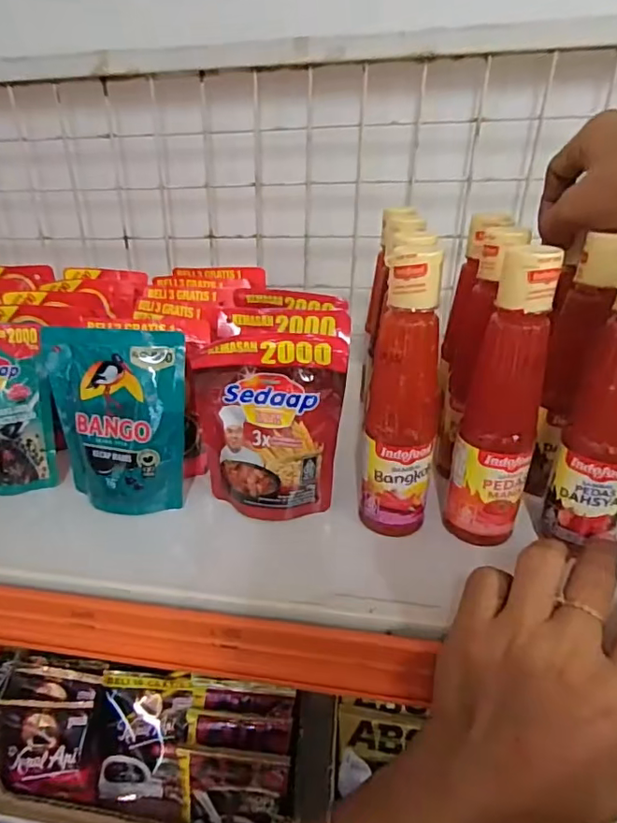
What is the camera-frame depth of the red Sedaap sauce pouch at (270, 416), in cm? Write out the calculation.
Edge pixels: (270, 333), (270, 520)
Actual size across the view: about 11.3 cm
Apparent size = 520 - 333 = 187 px
Focal length: about 530 px
Distance = focal length * actual size / apparent size = 530 * 11.3 / 187 = 32.0 cm
